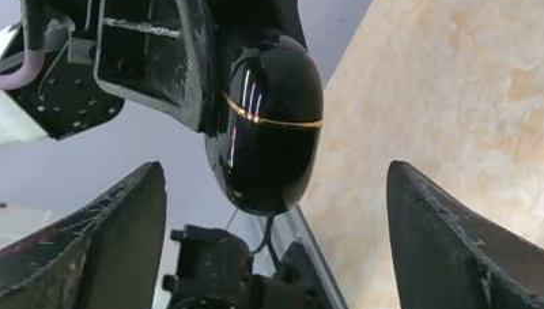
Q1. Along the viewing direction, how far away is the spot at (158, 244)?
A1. 0.138 metres.

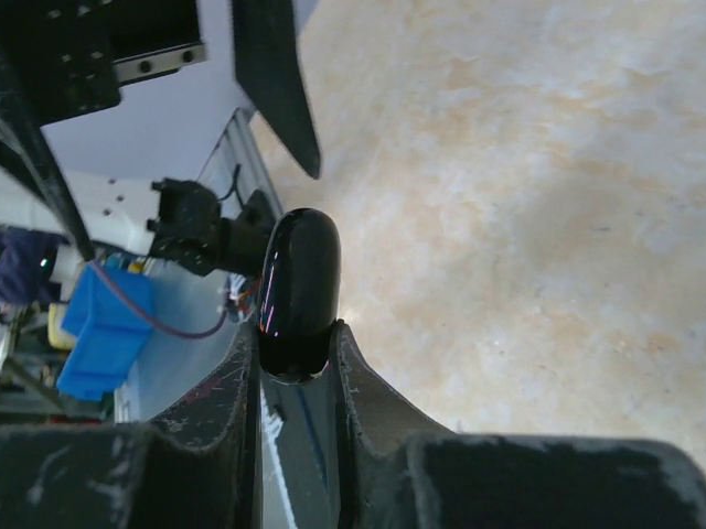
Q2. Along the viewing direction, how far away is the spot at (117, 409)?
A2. 0.891 metres.

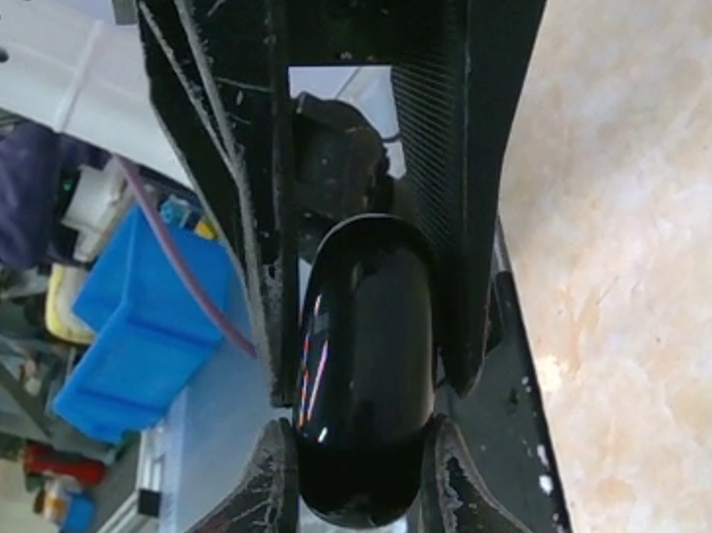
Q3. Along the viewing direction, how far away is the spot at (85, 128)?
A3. 0.470 metres.

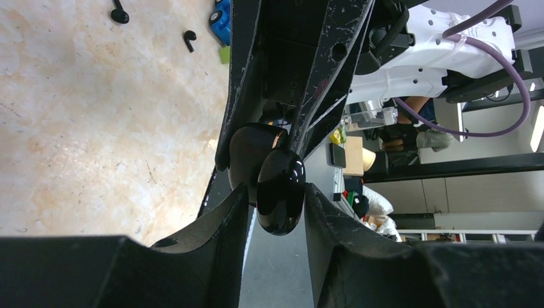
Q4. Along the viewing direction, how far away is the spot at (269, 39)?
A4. 0.177 metres.

